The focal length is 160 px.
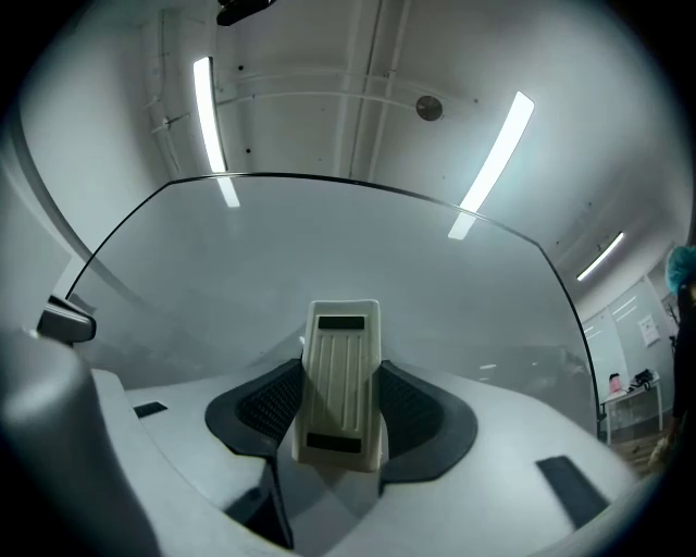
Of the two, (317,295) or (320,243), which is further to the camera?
(320,243)

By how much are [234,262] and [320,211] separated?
158mm

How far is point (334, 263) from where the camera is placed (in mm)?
198

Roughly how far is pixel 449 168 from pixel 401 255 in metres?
2.375

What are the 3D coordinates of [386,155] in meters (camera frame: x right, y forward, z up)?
(0.469, 1.658, 1.468)

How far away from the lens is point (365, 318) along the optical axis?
0.332 ft

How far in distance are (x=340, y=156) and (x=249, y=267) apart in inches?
78.51

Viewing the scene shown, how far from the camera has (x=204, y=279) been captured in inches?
6.50

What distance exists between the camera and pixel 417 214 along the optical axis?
29.4 cm

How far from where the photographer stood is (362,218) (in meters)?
0.265

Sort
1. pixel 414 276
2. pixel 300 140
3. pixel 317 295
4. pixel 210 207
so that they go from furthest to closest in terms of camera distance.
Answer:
pixel 300 140
pixel 210 207
pixel 414 276
pixel 317 295

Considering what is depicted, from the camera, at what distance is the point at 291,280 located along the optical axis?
0.178 m

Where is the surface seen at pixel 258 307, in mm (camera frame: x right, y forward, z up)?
(-90, 154, -30)

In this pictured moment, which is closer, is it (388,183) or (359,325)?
(359,325)

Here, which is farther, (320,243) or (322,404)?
(320,243)

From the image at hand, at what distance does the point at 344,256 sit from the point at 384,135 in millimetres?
2042

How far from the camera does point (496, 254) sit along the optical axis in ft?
0.842

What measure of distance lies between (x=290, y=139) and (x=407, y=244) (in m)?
2.204

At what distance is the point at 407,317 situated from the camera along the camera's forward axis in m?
0.164

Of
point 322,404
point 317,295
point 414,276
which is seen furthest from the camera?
point 414,276

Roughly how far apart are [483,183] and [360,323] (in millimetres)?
1823

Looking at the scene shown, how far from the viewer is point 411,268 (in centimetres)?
20.7

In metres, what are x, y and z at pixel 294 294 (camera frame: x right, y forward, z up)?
(-0.056, 0.168, -0.017)
